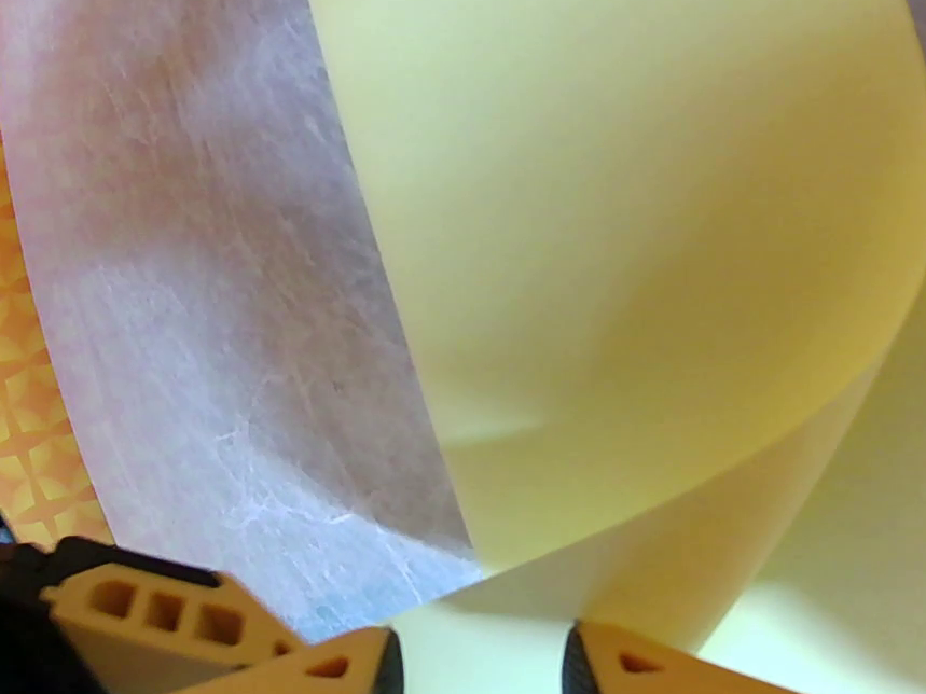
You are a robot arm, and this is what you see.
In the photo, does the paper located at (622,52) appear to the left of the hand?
no
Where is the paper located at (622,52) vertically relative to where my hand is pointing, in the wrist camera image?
69 millimetres up
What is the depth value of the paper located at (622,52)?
~87 millimetres
